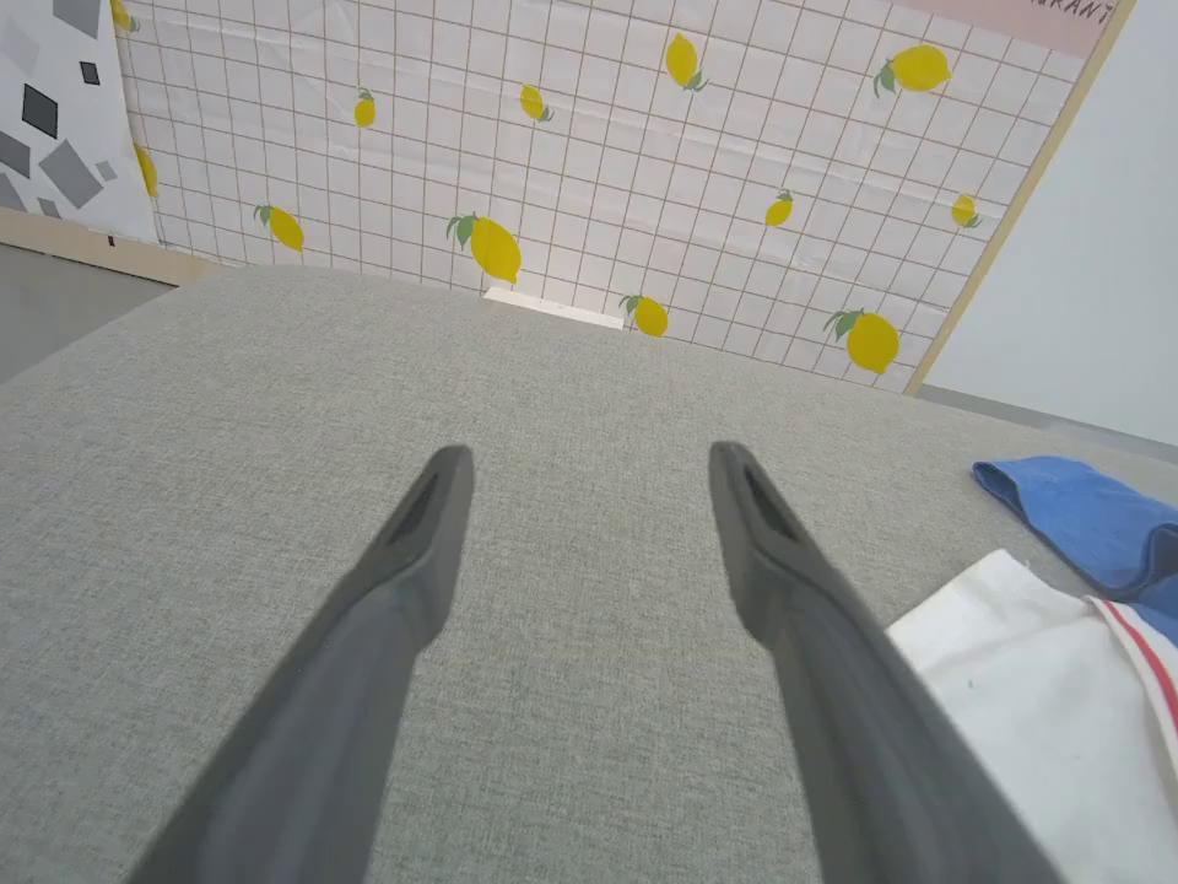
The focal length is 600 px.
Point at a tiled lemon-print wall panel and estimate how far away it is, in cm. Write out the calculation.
Pixel: (642, 158)
Edge pixels: (157, 195), (1025, 195)
Span in pixels = 1025 - 157 = 868 px
Actual span ~ 123.6 cm
Depth = focal length * actual span / span in pixels = 600 * 123.6 / 868 = 85.4 cm
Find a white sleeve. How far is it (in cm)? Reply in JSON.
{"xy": [1035, 701], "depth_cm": 19.7}
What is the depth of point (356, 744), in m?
0.062
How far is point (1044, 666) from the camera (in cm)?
20.6
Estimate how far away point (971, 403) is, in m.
1.070
